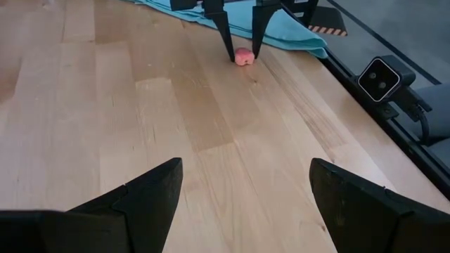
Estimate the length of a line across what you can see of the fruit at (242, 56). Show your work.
Actual span ≈ 2.8 cm
Opposite edges: (235, 56), (254, 56)
Span in the image = 254 − 235 = 19 px
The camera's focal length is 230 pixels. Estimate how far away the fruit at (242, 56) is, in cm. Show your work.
Distance from the camera = focal length × actual span / span in the image = 230 × 2.8 / 19 = 33.9 cm
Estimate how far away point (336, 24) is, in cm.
212.1
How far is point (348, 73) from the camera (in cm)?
34.0
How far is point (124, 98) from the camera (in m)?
0.28
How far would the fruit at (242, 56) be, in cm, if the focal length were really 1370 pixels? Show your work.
Distance from the camera = focal length × actual span / span in the image = 1370 × 2.8 / 19 = 201.9 cm
